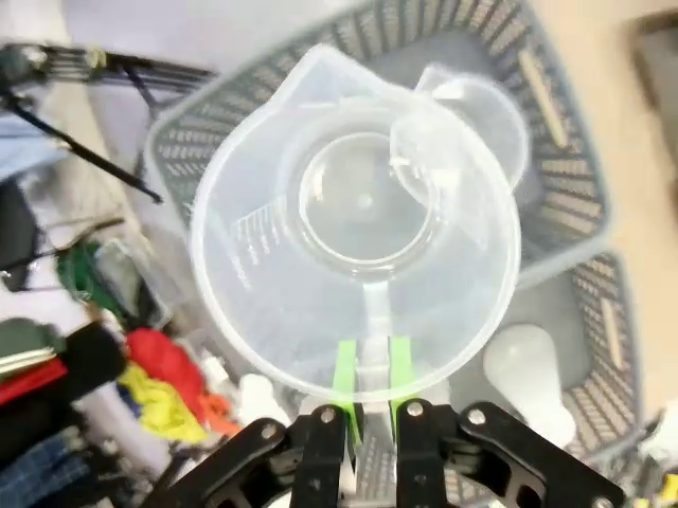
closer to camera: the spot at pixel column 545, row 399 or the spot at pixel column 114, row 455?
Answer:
the spot at pixel column 545, row 399
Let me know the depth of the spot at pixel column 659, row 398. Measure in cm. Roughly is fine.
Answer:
39 cm
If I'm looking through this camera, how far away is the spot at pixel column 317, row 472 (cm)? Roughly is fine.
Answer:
8 cm
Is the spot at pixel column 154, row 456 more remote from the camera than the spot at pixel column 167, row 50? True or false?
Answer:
true
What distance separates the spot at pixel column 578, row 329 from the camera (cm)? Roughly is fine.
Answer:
38 cm
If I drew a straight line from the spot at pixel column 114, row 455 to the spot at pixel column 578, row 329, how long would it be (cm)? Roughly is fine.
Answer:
246 cm
